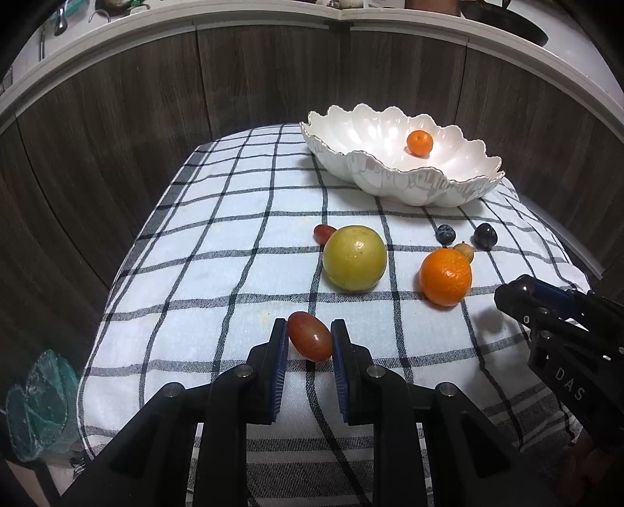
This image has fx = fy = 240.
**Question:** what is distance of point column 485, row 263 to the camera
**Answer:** 19.7 cm

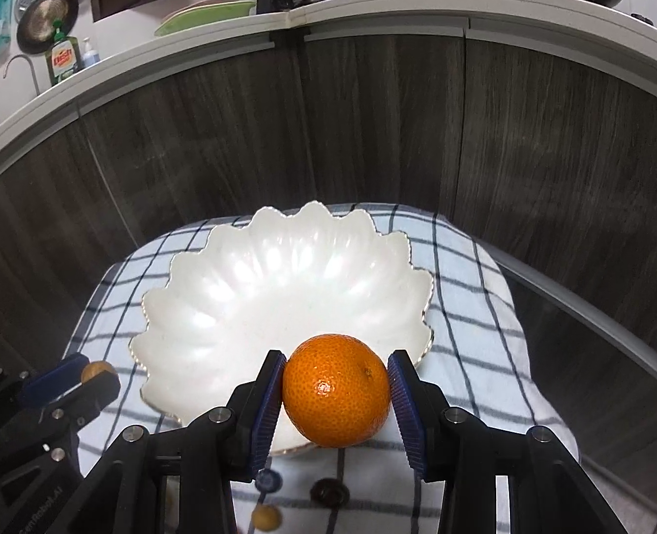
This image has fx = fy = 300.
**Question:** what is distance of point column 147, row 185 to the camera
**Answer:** 47.8 cm

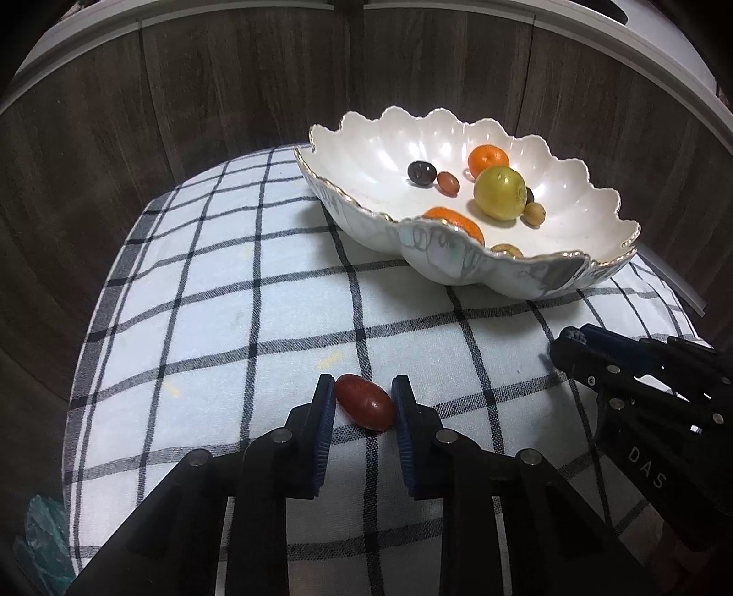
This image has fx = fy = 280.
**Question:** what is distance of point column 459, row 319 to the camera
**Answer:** 16.3 cm

